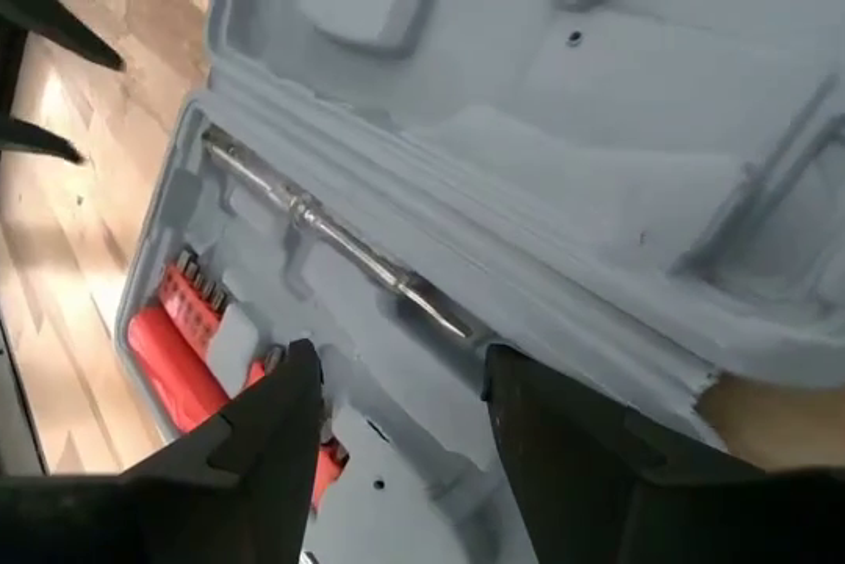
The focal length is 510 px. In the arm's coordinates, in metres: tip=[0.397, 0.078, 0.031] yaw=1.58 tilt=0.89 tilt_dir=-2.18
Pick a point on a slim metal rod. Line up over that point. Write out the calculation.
Slim metal rod: at (334, 235)
Spot straight below the gripper: (451, 367)
Offset right in the picture ≈ -0.034 m
Offset up in the picture ≈ 0.035 m
Picture right, in the arm's axes = (cos(yaw), sin(yaw)) = (cos(1.58), sin(1.58)) = (-0.009, 1.000)
Picture up, in the arm's axes = (-sin(yaw), cos(yaw)) = (-1.000, -0.009)
Move = offset right · picture right + offset up · picture up = -0.034 · (-0.009, 1.000) + 0.035 · (-1.000, -0.009) = (-0.035, -0.034) m
Target = tip + move = (0.397, 0.078) + (-0.035, -0.034) = (0.362, 0.044) m
Distance to move = √((-0.035)² + (-0.034)²) = 0.049 m
Lined up already (within 0.02 m)? 0.049 ≥ 0.02, so no
